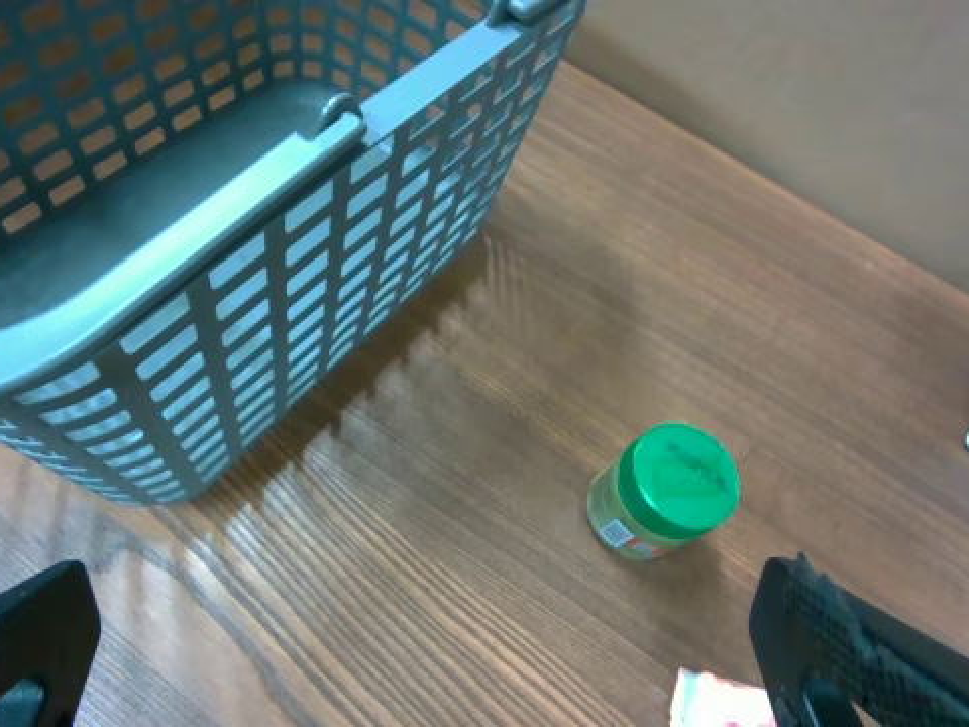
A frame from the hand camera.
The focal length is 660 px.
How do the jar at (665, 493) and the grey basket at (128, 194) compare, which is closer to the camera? Closer: the jar
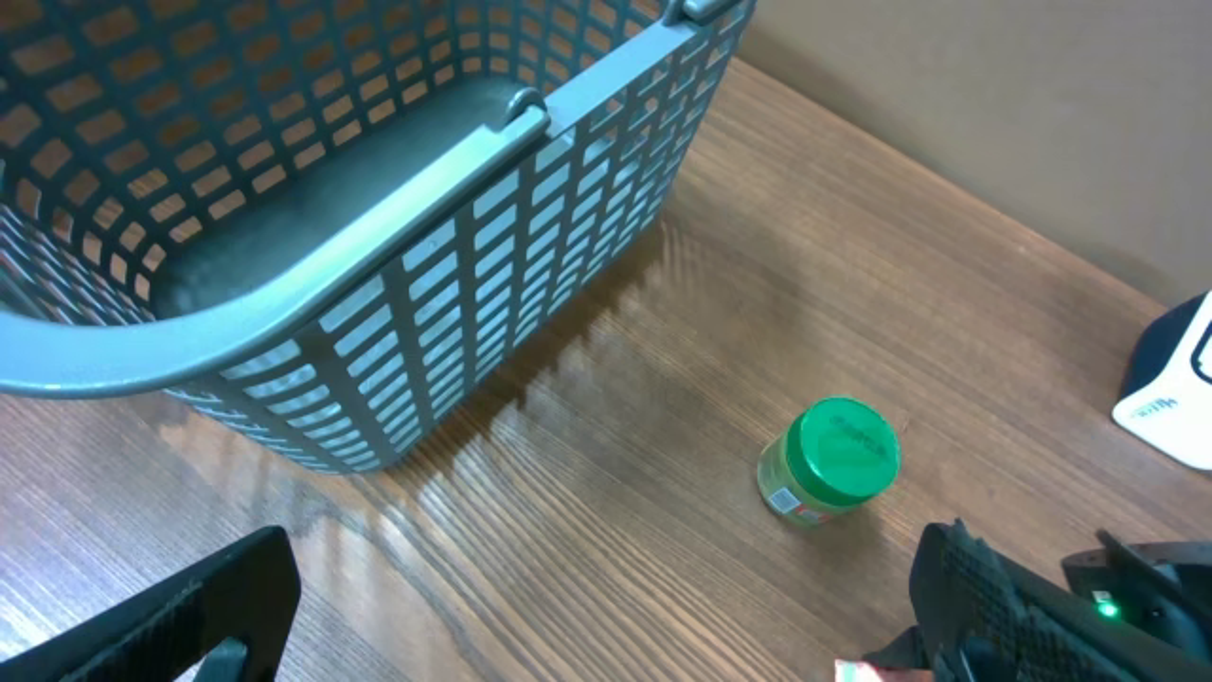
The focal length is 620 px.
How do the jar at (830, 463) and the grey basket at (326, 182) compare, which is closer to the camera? Closer: the jar
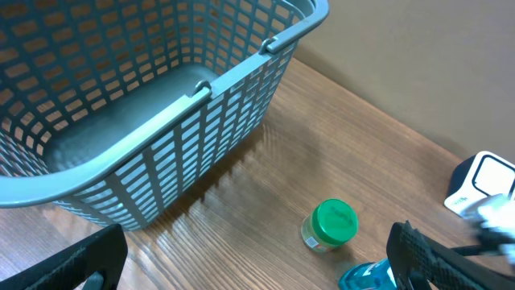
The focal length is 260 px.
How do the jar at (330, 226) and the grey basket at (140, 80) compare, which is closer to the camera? Closer: the jar
